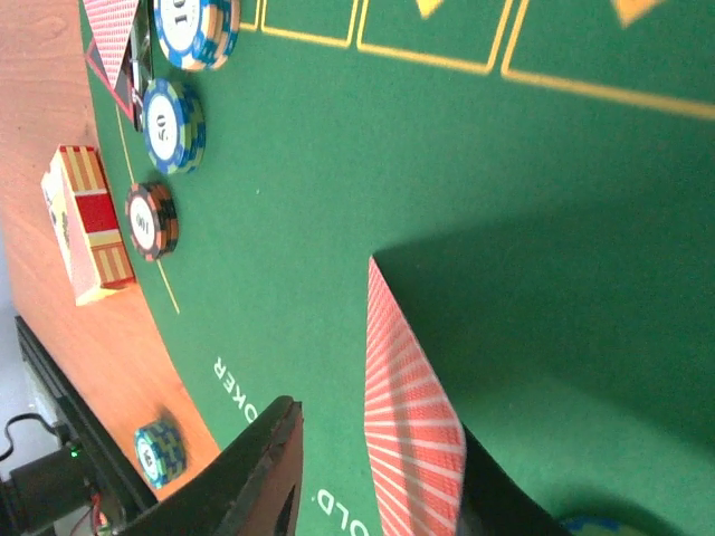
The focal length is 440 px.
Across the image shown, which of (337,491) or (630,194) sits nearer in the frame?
(630,194)

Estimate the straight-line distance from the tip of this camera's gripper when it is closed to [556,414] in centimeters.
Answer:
4.8

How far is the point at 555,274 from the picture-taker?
0.324 feet

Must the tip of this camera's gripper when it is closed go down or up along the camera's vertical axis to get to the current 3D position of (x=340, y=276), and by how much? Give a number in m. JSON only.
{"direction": "up", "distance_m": 0.031}

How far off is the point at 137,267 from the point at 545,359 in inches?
9.43

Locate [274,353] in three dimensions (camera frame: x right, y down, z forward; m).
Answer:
(-0.035, 0.036, 0.182)

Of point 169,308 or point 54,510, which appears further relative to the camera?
point 54,510

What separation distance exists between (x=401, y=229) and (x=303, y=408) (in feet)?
0.299

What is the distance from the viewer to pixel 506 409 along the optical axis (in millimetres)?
114

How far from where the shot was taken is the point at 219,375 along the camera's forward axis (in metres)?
0.219

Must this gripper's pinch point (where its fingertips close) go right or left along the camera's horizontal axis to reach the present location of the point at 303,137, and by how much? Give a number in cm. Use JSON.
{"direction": "left", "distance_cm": 1.9}

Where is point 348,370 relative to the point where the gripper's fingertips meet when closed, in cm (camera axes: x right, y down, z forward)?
(-0.5, 0.2, 5.7)

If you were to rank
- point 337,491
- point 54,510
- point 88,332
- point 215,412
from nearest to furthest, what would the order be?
point 337,491
point 215,412
point 88,332
point 54,510

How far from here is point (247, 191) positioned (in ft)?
0.564

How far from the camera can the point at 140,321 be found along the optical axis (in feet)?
0.932

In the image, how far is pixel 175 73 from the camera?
19.0cm

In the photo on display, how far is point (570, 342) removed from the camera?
0.326ft

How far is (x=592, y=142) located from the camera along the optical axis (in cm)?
8.9

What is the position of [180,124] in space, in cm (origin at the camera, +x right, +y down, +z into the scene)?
(-7.2, -5.8, 17.8)

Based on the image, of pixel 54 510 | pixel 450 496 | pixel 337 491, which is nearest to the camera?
pixel 450 496

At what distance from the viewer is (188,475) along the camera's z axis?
0.916 ft

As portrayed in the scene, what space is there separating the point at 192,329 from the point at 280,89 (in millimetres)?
138

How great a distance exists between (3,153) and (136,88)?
0.367 metres

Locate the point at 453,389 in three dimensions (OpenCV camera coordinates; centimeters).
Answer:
(2.7, 3.5, 12.4)

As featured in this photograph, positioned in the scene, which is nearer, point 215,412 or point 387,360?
point 387,360

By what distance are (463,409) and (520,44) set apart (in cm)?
9.3
